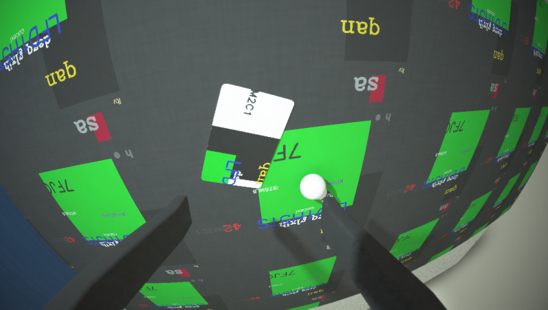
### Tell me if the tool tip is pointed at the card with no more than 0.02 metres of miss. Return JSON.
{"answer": false}

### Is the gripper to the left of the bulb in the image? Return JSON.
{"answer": true}

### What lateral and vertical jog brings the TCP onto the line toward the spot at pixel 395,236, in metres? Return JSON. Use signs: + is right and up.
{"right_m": 0.218, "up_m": -0.164}

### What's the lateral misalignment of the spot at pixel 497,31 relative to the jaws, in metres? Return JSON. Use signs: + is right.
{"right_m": 0.279}

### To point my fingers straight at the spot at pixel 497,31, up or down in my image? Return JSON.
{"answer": "up"}

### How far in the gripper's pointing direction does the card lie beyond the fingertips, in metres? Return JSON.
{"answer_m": 0.060}

